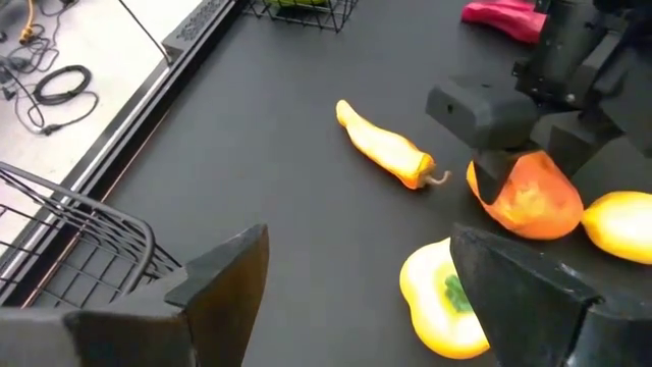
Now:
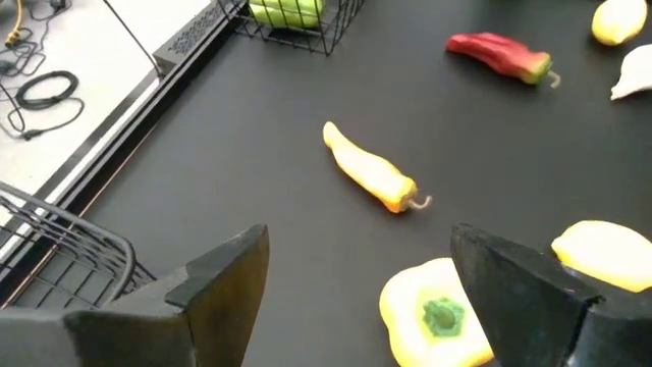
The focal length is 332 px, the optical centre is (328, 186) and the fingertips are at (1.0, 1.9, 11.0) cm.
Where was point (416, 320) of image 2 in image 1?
[437, 296]
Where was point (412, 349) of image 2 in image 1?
[434, 324]
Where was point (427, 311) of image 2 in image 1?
[449, 286]
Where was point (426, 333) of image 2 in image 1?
[449, 309]
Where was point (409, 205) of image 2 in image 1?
[427, 181]
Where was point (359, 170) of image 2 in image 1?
[374, 148]
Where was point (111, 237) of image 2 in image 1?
[131, 220]
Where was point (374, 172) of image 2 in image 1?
[389, 149]
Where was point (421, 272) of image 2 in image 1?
[441, 248]
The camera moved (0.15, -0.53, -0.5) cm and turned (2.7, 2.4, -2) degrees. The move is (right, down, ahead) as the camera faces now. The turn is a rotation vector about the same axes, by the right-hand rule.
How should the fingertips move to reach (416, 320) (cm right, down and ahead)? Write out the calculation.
Same point in image 1: (437, 296)
Lens distortion: small
With the camera's turn undone = (437, 296) rotated by (-2.7, -2.4, 2) degrees = (419, 316)
Shift in y = 316 − 320 = -4 px, too small to triangulate
Depth by eye ≈ 21.1 cm
Right of the camera = (x − centre x) × depth / focal length = (416 − 328) × 21.1 / 332 = 5.6 cm
Down from the camera = (y − centre y) × depth / focal length = (320 − 186) × 21.1 / 332 = 8.5 cm
From the fingertips = (right, down, depth) − fingertips = (5.6, 8.5, 21.1) − (1.0, 1.9, 11.0) = (4.6, 6.6, 10.1) cm
Between the fingers? no
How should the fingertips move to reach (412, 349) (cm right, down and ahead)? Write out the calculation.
Same point in image 1: (434, 324)
Lens distortion: small
With the camera's turn undone = (434, 324) rotated by (-2.7, -2.4, 2) degrees = (416, 344)
Shift in y = 344 − 349 = -5 px, too small to triangulate
Depth by eye ≈ 20.9 cm
Right of the camera = (x − centre x) × depth / focal length = (412 − 328) × 20.9 / 332 = 5.3 cm
Down from the camera = (y − centre y) × depth / focal length = (349 − 186) × 20.9 / 332 = 10.3 cm
From the fingertips = (right, down, depth) − fingertips = (5.3, 10.3, 20.9) − (1.0, 1.9, 11.0) = (4.3, 8.4, 9.9) cm
Between the fingers? no
